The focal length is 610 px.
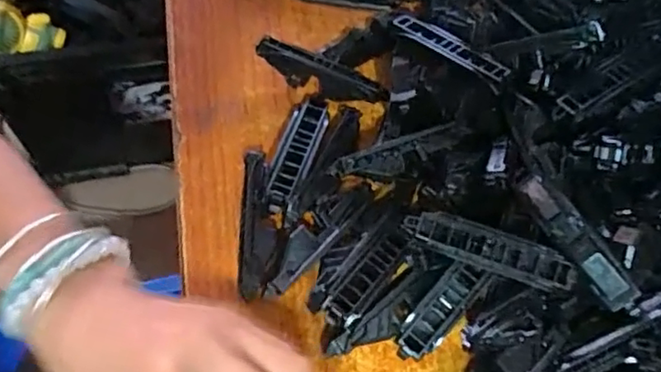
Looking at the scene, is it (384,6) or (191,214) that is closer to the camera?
(191,214)

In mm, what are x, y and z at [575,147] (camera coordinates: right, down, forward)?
(124, -19, 307)

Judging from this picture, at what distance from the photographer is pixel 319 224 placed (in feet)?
1.037

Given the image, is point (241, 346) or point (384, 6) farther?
point (384, 6)

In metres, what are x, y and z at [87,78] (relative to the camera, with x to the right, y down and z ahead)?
(-0.306, -0.135, 0.763)

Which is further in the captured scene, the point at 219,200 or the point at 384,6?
the point at 384,6

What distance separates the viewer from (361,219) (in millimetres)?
323

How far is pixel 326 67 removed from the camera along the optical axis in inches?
14.15

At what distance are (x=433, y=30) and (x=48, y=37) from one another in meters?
0.564

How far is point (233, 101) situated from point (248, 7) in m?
0.078

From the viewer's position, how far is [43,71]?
73.7cm

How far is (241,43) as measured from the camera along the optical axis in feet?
1.263

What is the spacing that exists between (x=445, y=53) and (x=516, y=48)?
0.128 feet

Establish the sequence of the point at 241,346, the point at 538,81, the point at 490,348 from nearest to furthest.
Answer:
the point at 241,346
the point at 490,348
the point at 538,81

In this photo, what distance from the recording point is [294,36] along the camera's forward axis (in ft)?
1.293

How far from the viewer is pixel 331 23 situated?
0.402m

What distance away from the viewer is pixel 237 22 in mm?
395

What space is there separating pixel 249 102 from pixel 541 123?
16.7 cm

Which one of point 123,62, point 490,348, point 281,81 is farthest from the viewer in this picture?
point 123,62

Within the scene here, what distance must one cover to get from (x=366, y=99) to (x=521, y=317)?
0.154 m

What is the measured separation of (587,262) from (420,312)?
82mm

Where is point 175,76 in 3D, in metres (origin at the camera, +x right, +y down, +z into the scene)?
(-0.094, -0.067, 0.366)

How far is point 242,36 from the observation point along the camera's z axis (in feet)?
1.274
